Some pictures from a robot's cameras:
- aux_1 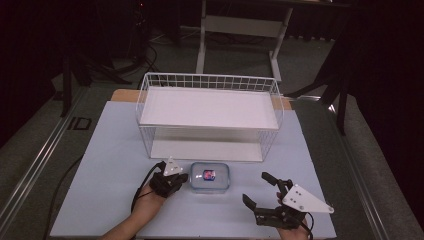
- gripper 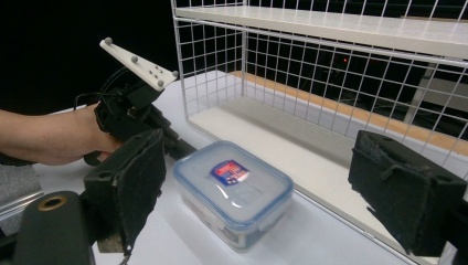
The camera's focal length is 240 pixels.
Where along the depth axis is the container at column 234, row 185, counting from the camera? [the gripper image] 0.253 m.
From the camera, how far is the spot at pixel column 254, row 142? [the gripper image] 0.386 m.
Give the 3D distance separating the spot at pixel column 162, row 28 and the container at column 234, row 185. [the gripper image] 0.666 m.
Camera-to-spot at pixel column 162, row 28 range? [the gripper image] 0.751 m.
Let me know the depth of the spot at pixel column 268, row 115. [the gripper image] 0.463 m.
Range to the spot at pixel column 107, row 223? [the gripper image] 0.064 m.
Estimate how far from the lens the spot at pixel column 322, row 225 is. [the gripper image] 0.270 m.
